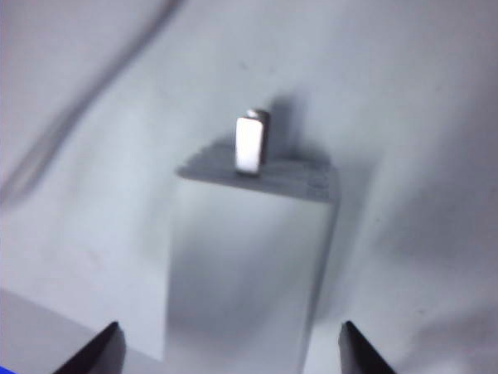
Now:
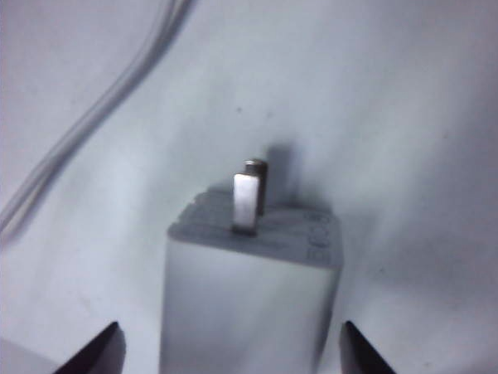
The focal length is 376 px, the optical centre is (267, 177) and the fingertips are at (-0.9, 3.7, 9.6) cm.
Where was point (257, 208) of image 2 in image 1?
[260, 152]
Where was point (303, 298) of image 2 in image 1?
[303, 230]
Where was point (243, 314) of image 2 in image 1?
[246, 247]
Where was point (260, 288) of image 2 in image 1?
[263, 221]
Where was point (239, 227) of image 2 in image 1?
[242, 171]
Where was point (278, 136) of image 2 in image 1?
[280, 90]
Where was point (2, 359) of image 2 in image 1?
[3, 312]
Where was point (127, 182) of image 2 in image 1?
[135, 138]
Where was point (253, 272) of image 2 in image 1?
[256, 206]
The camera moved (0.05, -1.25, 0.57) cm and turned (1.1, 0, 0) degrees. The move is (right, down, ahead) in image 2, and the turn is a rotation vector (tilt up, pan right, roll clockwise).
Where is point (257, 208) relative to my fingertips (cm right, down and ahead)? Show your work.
In image 1: (260, 152)
Lens distortion: small
With the camera's turn undone = (260, 152) rotated by (-1.1, 0, 0) degrees = (260, 159)
Disparity in y = 159 - 208 = -49 px
Pixels from centre = 159 - 177 = -18 px
Depth = (focal length · move down - pixels from centre · move ahead) / disparity = (376 · (-1.25) - (-18) · 0.57) / (-49) = (-470 - (-10.26)) / (-49) = -459.74 / (-49) = 9.4 cm
Right of the camera = (x - centre x) · depth / focal length = (257 - 267) · 9.4 / 376 = -0.2 cm
Down from the camera = (y - centre y) · depth / focal length = (208 - 177) · 9.4 / 376 = 0.8 cm
Offset = (right, down, depth) - fingertips = (-0.2, 0.8, 9.4) - (-0.9, 3.7, 9.6) = (0.7, -2.9, -0.2) cm
Would closing now pinch that exact spot? no
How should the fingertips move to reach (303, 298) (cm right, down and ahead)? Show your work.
In image 1: (303, 230)
Lens distortion: small
With the camera's turn undone = (303, 230) rotated by (-1.1, 0, 0) degrees = (303, 237)
Disparity in y = 237 - 298 = -61 px
Pixels from centre = 237 - 177 = 60 px
Depth = (focal length · move down - pixels from centre · move ahead) / disparity = (376 · (-1.25) - 60 · 0.57) / (-61) = (-470 - 34.2) / (-61) = -504.2 / (-61) = 8.3 cm
Right of the camera = (x - centre x) · depth / focal length = (303 - 267) · 8.3 / 376 = 0.8 cm
Down from the camera = (y - centre y) · depth / focal length = (298 - 177) · 8.3 / 376 = 2.7 cm
Offset = (right, down, depth) - fingertips = (0.8, 2.7, 8.3) - (-0.9, 3.7, 9.6) = (1.7, -1.0, -1.3) cm
Would closing now pinch that exact spot? maybe
